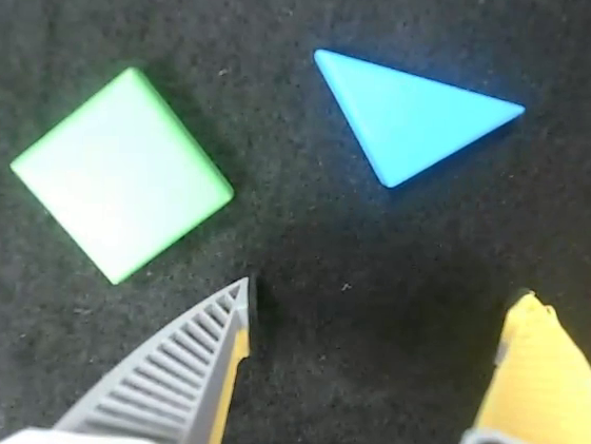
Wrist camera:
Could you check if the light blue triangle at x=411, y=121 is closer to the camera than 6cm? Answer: no
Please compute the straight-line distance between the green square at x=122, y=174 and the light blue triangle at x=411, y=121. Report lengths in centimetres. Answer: 6.5cm
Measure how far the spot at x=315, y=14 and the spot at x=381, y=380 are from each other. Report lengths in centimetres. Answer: 9.4cm
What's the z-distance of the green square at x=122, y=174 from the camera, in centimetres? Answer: 10.4cm
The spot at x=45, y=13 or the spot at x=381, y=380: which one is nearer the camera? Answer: the spot at x=45, y=13
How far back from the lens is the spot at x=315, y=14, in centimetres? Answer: 10.8cm
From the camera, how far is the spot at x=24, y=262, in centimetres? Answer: 11.8cm
